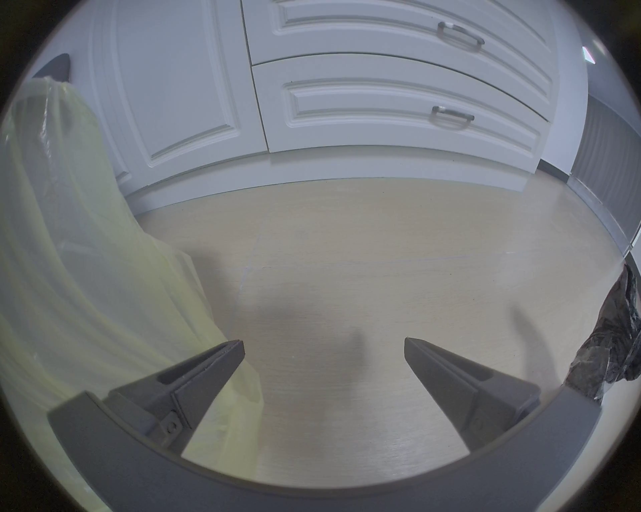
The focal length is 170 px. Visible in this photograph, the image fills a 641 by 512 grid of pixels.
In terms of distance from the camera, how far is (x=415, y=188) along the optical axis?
0.347 meters

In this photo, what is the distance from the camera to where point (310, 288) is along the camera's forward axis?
20.4cm

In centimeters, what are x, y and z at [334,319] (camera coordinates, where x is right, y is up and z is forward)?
(1.4, -6.6, 17.6)

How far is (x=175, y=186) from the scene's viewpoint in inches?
14.80

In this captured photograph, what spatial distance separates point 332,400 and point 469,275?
22.7 cm

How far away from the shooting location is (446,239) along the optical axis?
238 mm

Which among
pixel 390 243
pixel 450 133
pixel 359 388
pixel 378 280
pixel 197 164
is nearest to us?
pixel 359 388

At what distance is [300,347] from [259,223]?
0.227 metres

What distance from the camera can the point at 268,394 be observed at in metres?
0.130

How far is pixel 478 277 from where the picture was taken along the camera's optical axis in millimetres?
186

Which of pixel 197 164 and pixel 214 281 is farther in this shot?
pixel 197 164

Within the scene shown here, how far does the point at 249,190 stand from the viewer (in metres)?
0.398

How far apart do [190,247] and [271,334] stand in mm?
241

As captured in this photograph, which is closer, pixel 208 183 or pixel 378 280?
pixel 378 280

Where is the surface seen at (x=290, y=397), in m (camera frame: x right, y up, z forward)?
(-0.027, -0.127, 0.128)

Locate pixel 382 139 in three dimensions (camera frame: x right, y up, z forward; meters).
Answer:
(0.130, 0.245, 0.309)

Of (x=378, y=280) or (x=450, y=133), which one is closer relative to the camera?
(x=378, y=280)

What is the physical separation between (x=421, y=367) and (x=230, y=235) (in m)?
0.318

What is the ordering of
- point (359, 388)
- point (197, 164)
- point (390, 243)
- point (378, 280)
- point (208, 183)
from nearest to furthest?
1. point (359, 388)
2. point (378, 280)
3. point (390, 243)
4. point (197, 164)
5. point (208, 183)

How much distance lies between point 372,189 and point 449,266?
226 mm

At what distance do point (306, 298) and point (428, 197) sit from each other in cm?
32.5

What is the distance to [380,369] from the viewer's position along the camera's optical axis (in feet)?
0.451

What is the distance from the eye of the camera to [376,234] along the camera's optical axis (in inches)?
10.11
